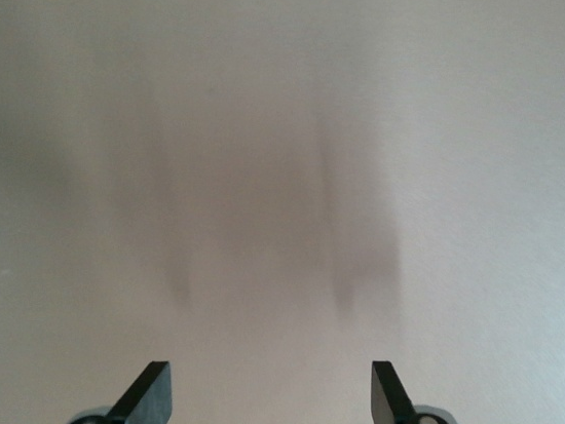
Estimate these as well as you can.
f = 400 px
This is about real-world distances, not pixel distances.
Input: Point <337, 288> to point <295, 40>, how far?
Output: About 12.1 cm
Input: How far away does point <472, 176> sit from the point where this was shot?
Output: About 18.4 cm
Input: depth from camera for point <337, 288>
Output: About 20.3 cm
Input: How much is the distance from point <125, 64> to point <472, 176>?
Output: About 17.1 cm
